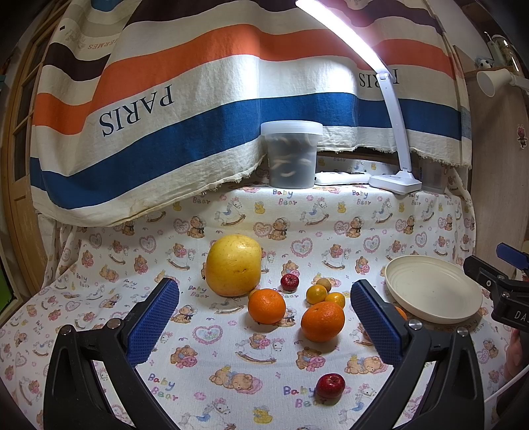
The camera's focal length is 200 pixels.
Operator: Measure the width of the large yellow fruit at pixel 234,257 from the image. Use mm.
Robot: Around 71 millimeters.
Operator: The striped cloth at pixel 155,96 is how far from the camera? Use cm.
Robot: Around 22.4 centimeters.
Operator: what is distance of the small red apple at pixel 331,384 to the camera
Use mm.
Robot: Around 123 millimeters.
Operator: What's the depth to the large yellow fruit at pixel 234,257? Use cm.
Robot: Around 24.6 centimeters.
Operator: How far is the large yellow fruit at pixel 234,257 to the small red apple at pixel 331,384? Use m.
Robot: Around 0.180 meters.
